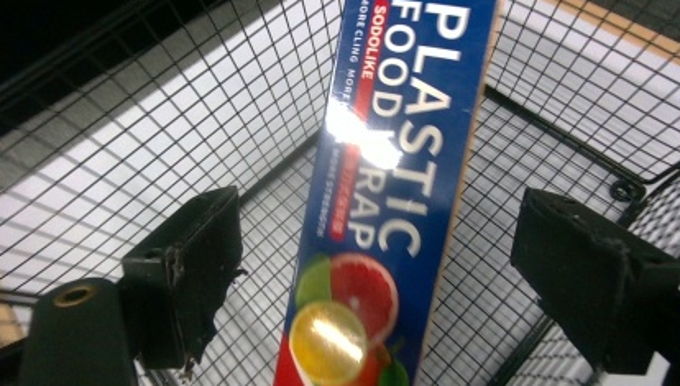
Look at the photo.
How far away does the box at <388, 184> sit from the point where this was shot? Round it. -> 12 centimetres
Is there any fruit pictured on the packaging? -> Yes, citrus fruit is pictured.
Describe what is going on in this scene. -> A gripper with two dark fingers is positioned over a black wire mesh basket. Between the fingers is a long, mostly blue box labelled plastic food wrap, with white lettering, a red stripe and fruit pictures. Bright light reflects off its shiny surface.
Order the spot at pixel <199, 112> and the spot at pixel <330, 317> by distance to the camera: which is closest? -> the spot at pixel <330, 317>
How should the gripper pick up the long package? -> Grip it gently across its narrow width.
